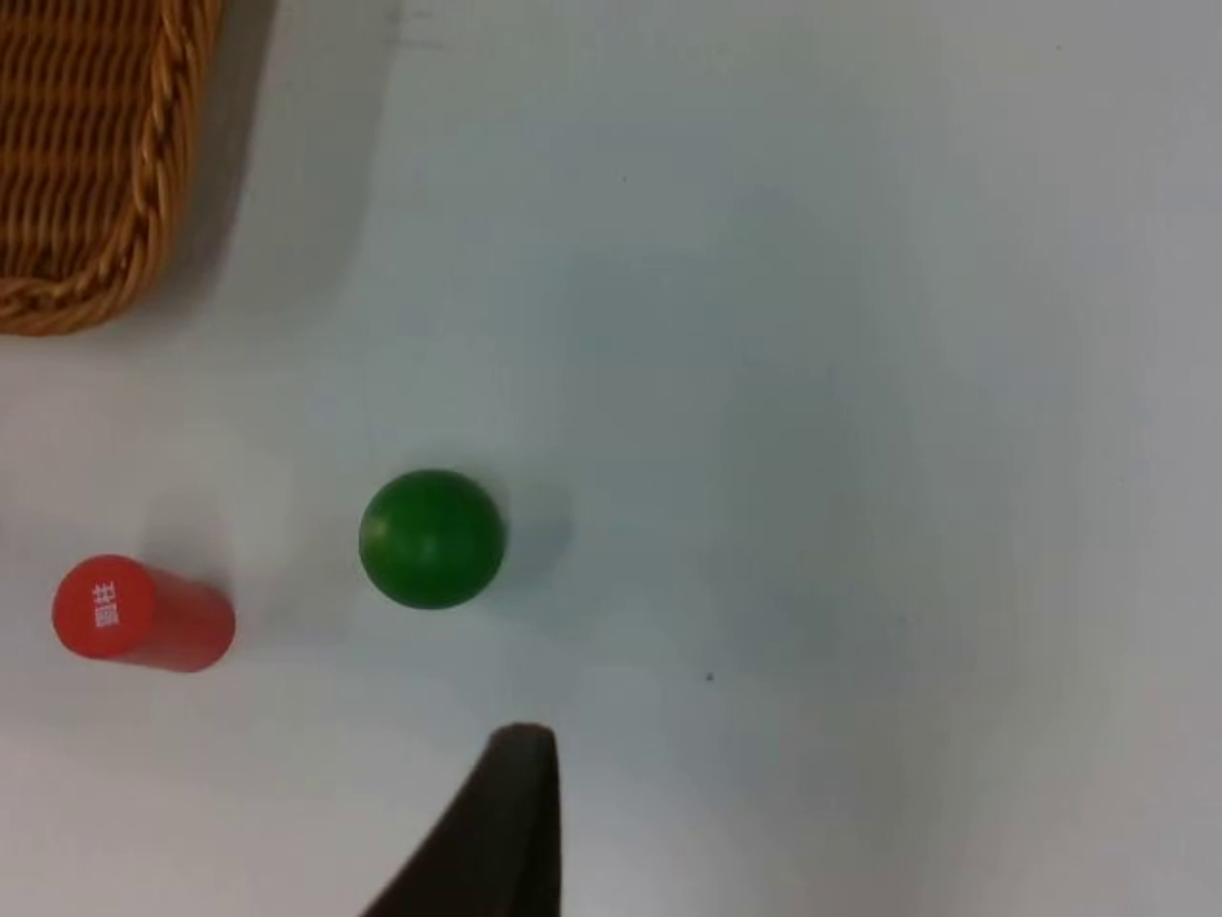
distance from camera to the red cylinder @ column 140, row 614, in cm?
31.9 centimeters.
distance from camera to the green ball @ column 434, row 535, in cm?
34.3 centimeters.
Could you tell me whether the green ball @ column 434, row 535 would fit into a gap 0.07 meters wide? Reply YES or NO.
YES.
